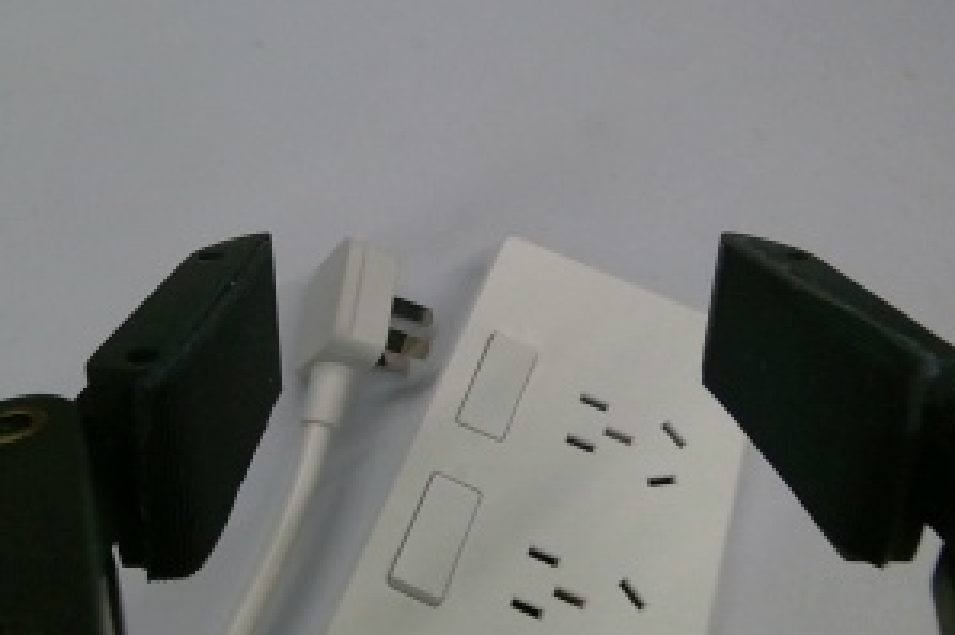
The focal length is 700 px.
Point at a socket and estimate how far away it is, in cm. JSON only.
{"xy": [546, 543], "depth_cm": 17.4}
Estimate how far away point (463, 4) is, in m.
0.304
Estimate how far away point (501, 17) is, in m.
0.302
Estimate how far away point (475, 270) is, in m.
0.239
